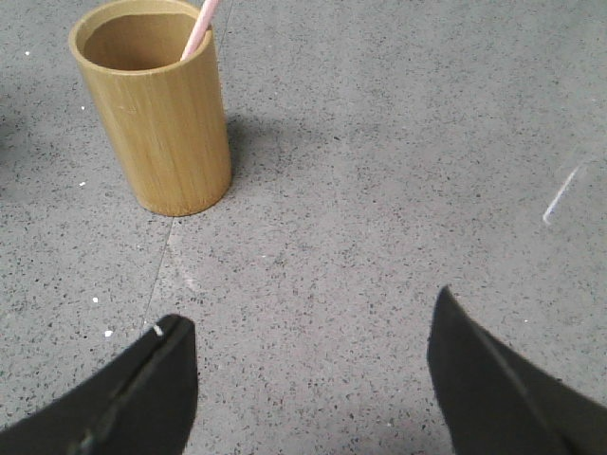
range to the cup from gripper tips (millimetres) = 199
gripper tip distance to the pink-white chopstick (millimetres) = 221
